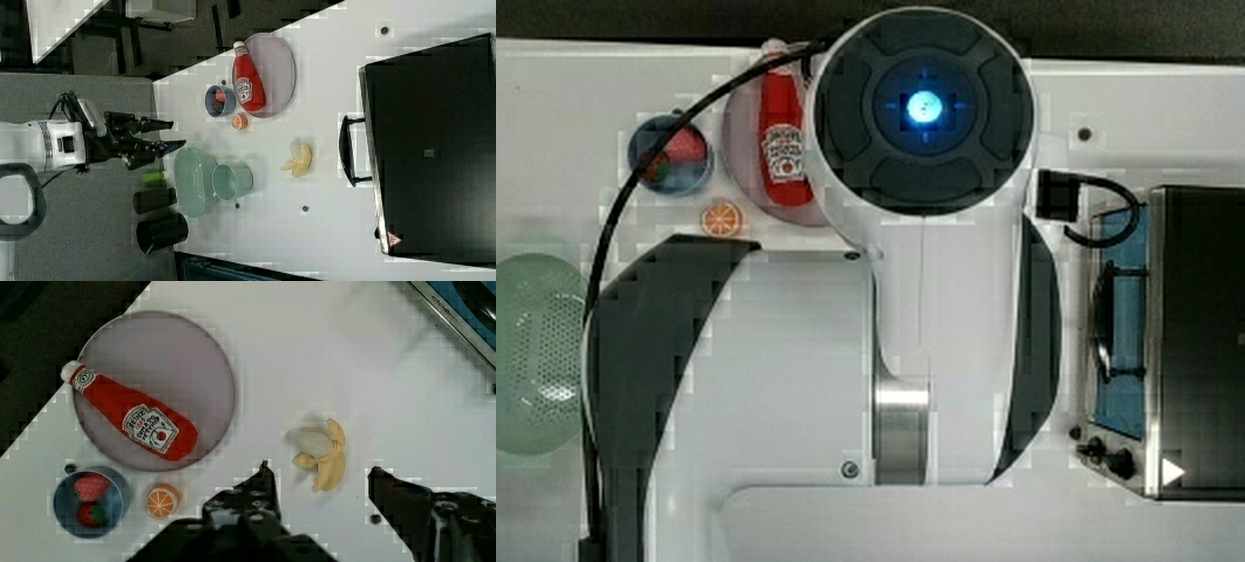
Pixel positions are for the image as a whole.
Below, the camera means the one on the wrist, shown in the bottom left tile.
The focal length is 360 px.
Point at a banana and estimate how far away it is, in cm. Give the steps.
Location: (322, 453)
Edge pixels: (296, 455), (342, 454)
Size in the image = sqrt((342 - 296)**2 + (455 - 454)**2) = 46 px
Actual size ~ 7.4 cm
Depth = focal length * actual size / size in the image = 360 * 7.4 / 46 = 57.9 cm
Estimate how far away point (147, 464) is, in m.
0.571
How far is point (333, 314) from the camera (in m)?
0.592
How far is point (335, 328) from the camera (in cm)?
59.2
